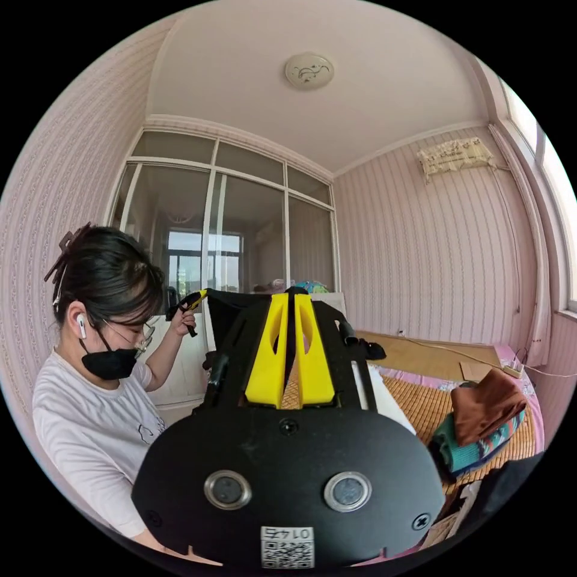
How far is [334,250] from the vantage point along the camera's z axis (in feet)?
9.523

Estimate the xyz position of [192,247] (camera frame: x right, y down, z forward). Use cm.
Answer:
(-104.1, -51.3, 167.2)

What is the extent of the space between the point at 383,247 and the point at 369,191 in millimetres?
989

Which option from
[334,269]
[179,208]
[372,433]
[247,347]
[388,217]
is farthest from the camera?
[334,269]

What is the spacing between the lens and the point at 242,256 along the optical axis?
81.98 inches

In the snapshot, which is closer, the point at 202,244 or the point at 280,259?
the point at 202,244

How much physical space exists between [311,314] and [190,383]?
2196mm

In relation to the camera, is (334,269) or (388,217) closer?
(388,217)

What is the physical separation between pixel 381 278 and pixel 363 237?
2.370 feet

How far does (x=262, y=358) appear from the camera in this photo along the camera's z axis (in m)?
0.072

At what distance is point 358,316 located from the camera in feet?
9.004

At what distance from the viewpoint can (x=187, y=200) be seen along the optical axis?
5.216 feet

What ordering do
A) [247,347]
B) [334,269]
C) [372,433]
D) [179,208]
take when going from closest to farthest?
[372,433] < [247,347] < [179,208] < [334,269]

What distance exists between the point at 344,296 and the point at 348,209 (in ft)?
5.103

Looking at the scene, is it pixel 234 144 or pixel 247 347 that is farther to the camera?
pixel 234 144

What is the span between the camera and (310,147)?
2091 mm

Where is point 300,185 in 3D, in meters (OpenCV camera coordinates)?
(0.246, -1.801, 2.492)

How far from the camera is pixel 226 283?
1.955m

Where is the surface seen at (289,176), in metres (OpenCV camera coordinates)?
(0.054, -1.876, 2.345)

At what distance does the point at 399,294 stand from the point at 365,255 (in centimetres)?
83.0

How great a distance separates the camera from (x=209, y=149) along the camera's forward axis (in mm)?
1622

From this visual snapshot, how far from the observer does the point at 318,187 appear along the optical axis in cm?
270.0

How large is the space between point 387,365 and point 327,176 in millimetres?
3190
